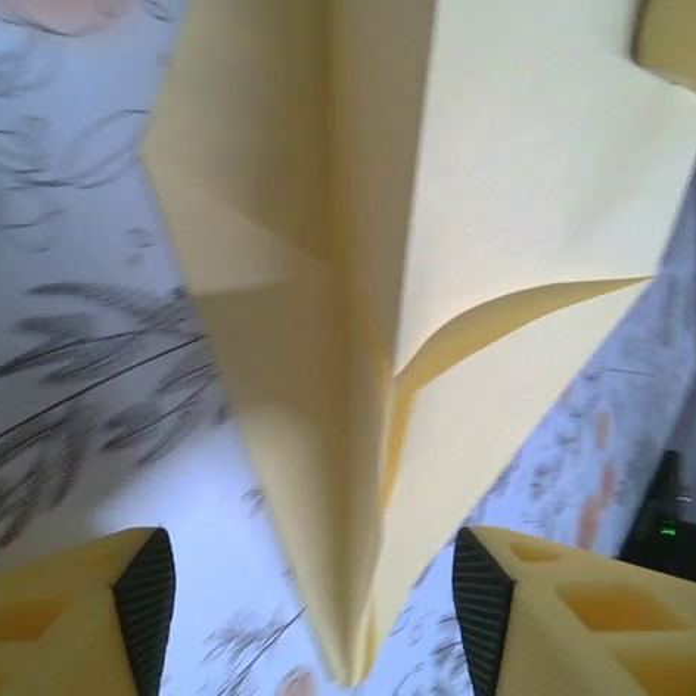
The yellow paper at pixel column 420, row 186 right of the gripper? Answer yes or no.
Yes
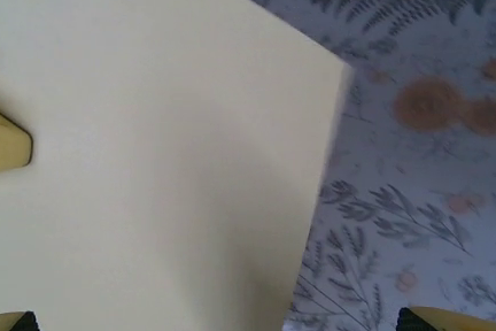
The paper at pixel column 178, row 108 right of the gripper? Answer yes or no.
No
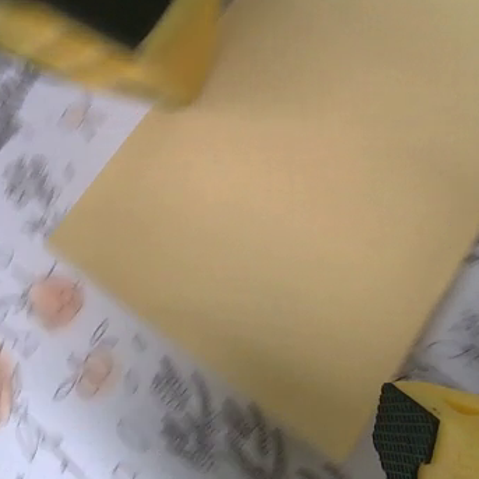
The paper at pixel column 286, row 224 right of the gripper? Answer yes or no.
Yes
